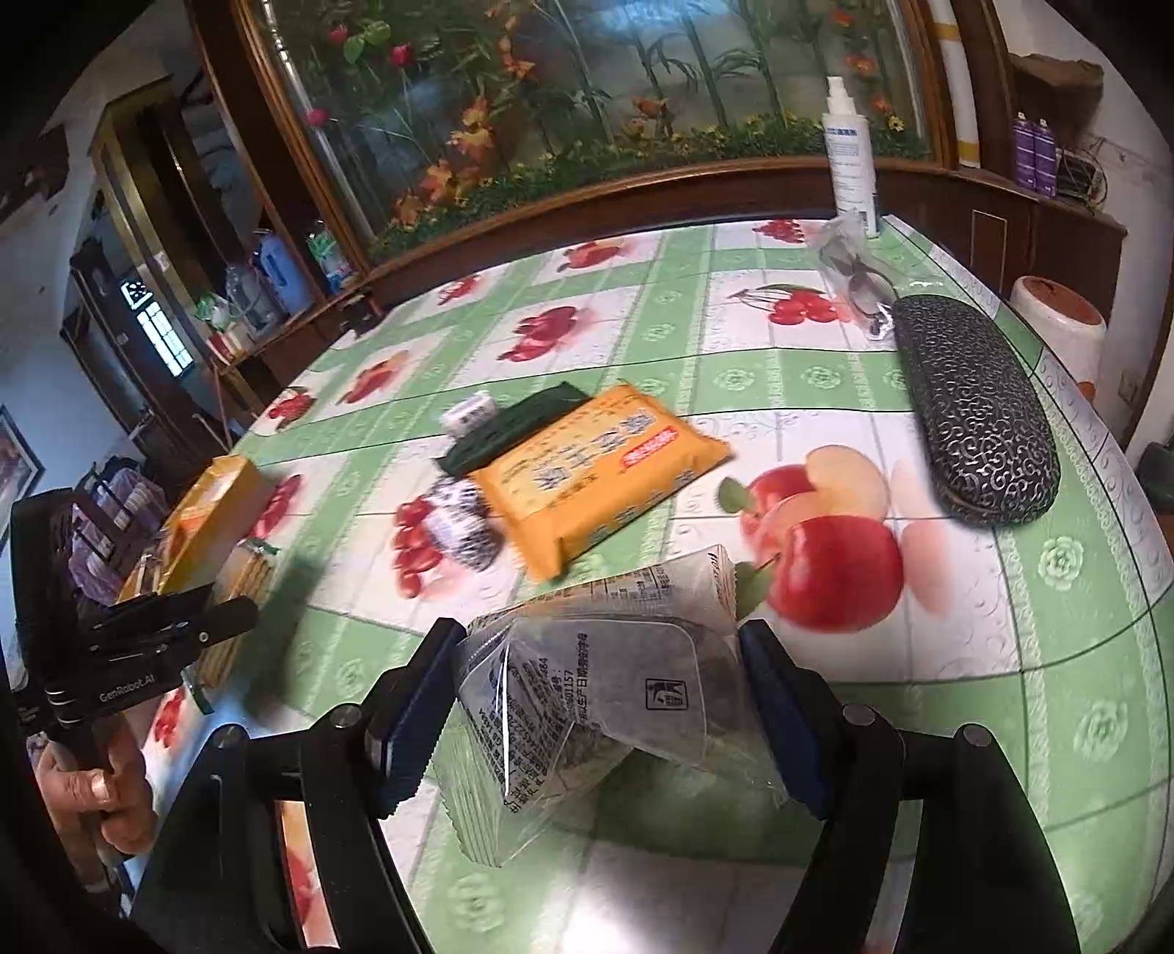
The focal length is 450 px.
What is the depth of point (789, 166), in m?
0.80
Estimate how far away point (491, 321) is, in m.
0.41
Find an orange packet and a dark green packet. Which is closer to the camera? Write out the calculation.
Orange packet: pixel (617, 455), depth ≈ 19.7 cm
Dark green packet: pixel (536, 412), depth ≈ 25.3 cm
Depths: 19.7 < 25.3
Closer: orange packet
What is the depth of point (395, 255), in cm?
122.8
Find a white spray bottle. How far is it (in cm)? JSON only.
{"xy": [858, 170], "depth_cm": 28.6}
